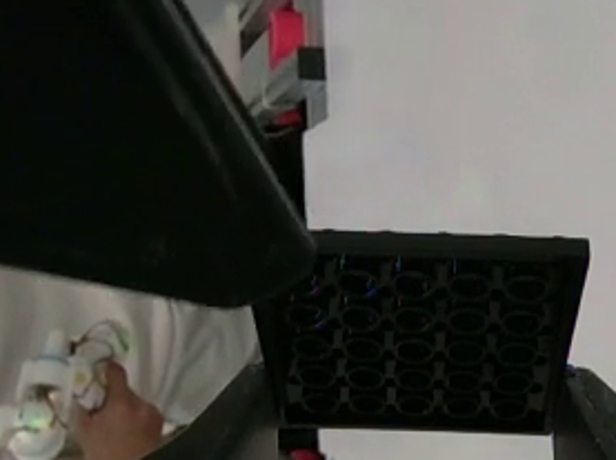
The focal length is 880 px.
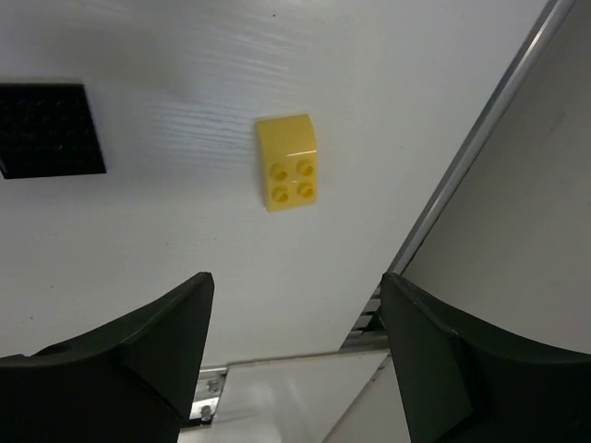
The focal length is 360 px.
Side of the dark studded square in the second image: left.
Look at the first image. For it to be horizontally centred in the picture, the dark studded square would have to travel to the left.
